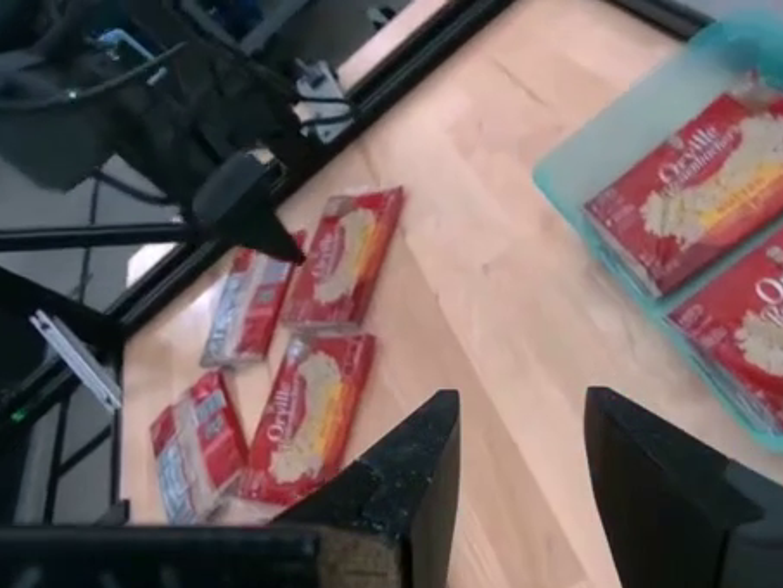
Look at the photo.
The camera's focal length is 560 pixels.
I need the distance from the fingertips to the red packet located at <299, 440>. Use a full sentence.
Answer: The red packet located at <299, 440> sits 15.9 inches from the gripper's fingertips.
